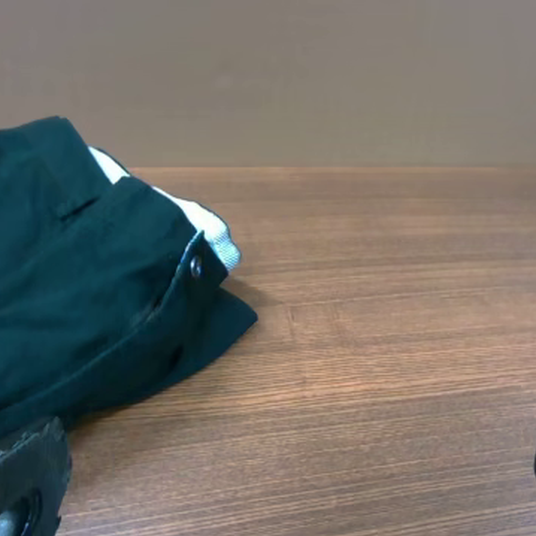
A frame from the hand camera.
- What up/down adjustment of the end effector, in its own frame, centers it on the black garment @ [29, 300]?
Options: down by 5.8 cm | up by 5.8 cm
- down by 5.8 cm
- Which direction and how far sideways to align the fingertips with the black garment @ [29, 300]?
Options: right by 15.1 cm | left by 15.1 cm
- left by 15.1 cm
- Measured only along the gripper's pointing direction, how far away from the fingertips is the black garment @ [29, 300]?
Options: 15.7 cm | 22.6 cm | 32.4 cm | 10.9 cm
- 15.7 cm
